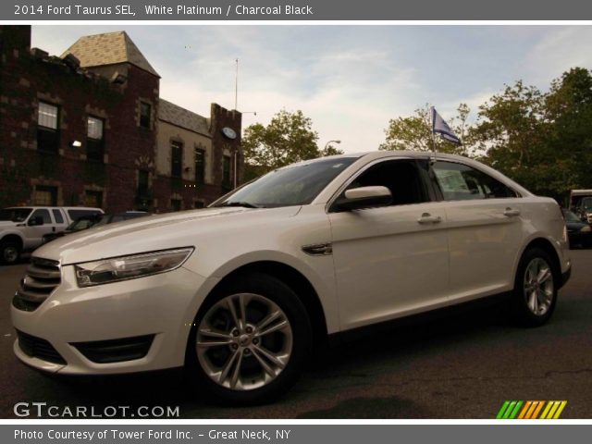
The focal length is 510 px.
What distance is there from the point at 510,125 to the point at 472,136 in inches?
113

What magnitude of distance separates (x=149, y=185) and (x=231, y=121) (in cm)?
1022

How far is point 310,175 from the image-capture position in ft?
13.0

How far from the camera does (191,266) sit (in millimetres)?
2734

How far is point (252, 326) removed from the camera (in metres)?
2.94

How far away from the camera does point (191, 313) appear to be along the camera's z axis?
2709 mm

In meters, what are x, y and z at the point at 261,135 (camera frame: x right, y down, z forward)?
(-3.33, -8.31, 48.81)

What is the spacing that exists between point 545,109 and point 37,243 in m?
35.0

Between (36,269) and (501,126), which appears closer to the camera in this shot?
(36,269)

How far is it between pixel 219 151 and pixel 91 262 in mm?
30776

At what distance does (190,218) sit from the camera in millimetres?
3215

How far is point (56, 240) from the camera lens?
11.1 feet

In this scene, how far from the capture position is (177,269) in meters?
2.70

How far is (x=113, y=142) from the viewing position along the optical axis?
23.5m

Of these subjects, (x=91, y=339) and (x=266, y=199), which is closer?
(x=91, y=339)

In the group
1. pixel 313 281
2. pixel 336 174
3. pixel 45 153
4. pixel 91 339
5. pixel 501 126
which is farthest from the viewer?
pixel 501 126

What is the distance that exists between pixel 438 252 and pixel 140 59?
25.2m

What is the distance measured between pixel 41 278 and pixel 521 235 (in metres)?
3.96

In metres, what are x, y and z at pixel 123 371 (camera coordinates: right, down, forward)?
(-0.88, 0.76, 2.60)

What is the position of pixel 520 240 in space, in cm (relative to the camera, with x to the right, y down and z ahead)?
(206, 17, 466)

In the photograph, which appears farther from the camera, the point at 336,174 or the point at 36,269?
the point at 336,174

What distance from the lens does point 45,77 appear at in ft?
65.4

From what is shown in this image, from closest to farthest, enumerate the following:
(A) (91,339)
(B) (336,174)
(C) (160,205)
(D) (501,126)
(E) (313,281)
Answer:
(A) (91,339)
(E) (313,281)
(B) (336,174)
(C) (160,205)
(D) (501,126)
